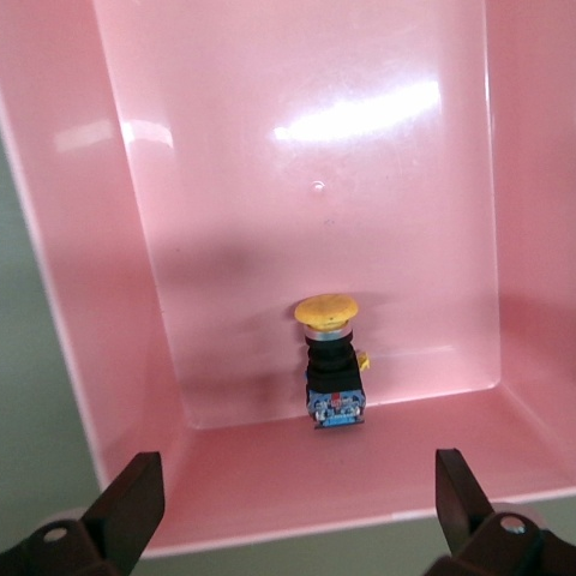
> Suppose the picture is shown in a mirror. Does the tray at (543, 180) then appear on the left?
yes
> Suppose someone pokes the tray at (543, 180) so it slides left in the picture; does it go away from the centre or toward the centre of the frame?
toward the centre
